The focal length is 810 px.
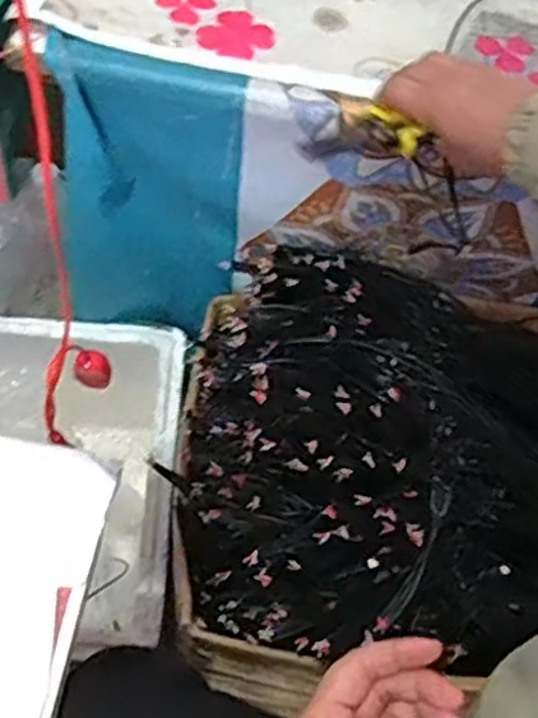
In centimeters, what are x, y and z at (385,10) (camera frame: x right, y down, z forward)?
(10.1, -30.2, 69.3)

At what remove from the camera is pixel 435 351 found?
770 mm

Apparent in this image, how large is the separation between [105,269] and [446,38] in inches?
15.44

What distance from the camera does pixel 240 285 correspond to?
0.844 metres

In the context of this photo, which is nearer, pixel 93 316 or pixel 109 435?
pixel 93 316

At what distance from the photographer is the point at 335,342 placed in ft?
2.340

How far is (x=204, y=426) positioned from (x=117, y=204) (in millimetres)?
226

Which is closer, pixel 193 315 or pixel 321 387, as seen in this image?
pixel 321 387

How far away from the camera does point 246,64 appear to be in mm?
649

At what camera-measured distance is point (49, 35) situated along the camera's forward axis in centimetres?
63.2

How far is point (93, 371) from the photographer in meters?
0.629

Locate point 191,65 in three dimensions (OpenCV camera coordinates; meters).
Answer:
(-0.062, -0.235, 0.633)

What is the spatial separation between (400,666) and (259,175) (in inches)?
17.15

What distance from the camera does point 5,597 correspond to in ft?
1.398

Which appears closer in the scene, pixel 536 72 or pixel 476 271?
pixel 536 72

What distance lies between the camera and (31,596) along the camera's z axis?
0.427 m

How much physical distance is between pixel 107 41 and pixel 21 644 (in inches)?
18.39

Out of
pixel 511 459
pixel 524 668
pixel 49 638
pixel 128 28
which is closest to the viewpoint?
pixel 49 638

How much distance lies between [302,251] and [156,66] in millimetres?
226

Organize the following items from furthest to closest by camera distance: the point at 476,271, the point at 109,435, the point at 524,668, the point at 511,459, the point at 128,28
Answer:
the point at 109,435 → the point at 476,271 → the point at 511,459 → the point at 128,28 → the point at 524,668

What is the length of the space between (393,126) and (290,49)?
136 mm

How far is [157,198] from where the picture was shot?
76.2cm

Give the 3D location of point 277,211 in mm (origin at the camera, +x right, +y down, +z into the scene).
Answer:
(7, -140, 758)
